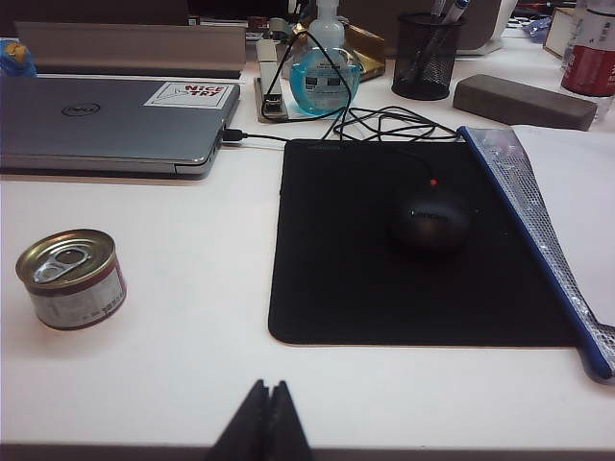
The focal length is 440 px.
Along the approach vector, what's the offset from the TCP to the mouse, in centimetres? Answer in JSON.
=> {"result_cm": 22.2}
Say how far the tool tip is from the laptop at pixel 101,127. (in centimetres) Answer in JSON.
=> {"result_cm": 44.5}
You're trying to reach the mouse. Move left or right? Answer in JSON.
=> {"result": "right"}
